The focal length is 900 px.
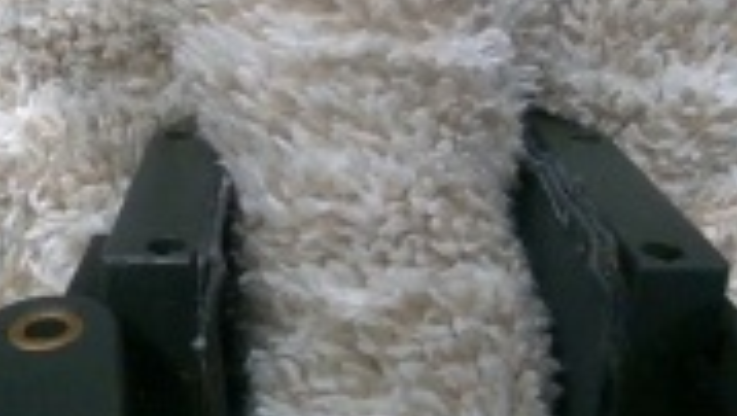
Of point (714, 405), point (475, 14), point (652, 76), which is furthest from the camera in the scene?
point (652, 76)

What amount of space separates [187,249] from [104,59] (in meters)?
0.047

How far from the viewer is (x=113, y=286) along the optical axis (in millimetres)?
79

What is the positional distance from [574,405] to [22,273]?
7.0 centimetres

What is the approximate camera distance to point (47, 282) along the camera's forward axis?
11.3 centimetres

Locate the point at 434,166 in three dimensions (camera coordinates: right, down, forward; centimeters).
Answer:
(0.7, -0.5, 9.7)

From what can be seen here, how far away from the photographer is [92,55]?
11.7cm

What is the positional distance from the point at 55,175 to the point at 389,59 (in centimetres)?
4.9

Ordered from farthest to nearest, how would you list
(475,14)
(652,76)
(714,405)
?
1. (652,76)
2. (475,14)
3. (714,405)

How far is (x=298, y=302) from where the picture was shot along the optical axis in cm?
9.3

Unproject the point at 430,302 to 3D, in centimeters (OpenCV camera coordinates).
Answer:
(0.6, 0.9, 9.2)

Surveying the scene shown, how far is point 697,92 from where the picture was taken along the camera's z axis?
0.414 feet

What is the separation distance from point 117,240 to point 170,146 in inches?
1.12

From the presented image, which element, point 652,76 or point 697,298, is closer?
point 697,298

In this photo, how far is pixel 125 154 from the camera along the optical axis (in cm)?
11.7

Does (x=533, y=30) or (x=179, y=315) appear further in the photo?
(x=533, y=30)

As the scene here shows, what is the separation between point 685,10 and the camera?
126mm

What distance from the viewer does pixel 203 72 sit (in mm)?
104

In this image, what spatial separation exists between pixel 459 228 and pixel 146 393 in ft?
0.119

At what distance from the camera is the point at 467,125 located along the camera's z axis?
3.98 inches

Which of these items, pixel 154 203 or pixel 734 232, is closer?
pixel 154 203

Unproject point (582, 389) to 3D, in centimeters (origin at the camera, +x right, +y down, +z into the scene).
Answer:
(2.0, 1.7, 8.9)
